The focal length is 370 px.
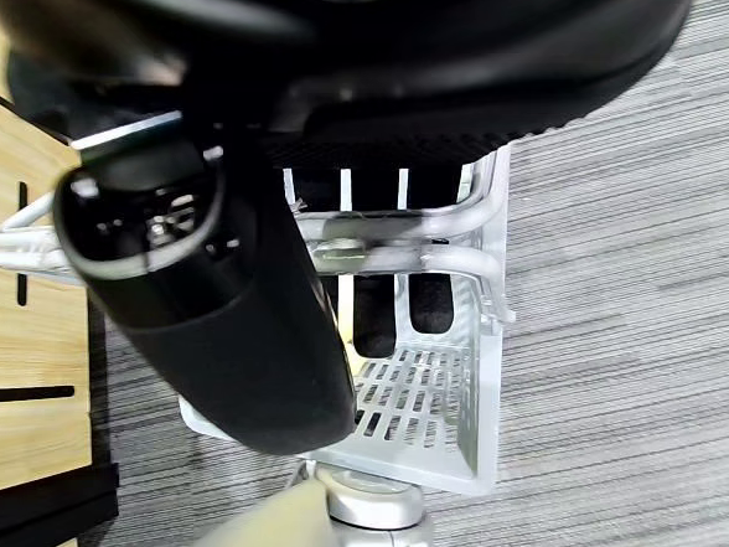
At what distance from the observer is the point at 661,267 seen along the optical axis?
579 millimetres

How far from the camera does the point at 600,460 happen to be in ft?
1.736

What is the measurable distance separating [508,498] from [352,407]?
1.848 ft

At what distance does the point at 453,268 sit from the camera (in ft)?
0.361

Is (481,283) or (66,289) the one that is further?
(66,289)

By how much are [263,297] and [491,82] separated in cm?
4.1

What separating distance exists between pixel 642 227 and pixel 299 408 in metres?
0.689

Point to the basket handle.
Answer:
(384, 257)

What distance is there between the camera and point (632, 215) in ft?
1.977

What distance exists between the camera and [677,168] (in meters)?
0.612

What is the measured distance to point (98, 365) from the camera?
641mm

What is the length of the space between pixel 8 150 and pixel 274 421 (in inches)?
28.62

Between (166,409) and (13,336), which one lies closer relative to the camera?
(13,336)

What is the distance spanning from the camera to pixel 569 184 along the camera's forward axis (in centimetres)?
62.6

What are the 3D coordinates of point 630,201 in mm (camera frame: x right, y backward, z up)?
(416, -608, 112)

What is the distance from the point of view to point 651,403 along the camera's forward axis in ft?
1.764

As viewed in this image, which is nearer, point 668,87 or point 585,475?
point 585,475

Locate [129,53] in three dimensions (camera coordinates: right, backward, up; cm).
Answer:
(-2.7, -4.3, 2.5)
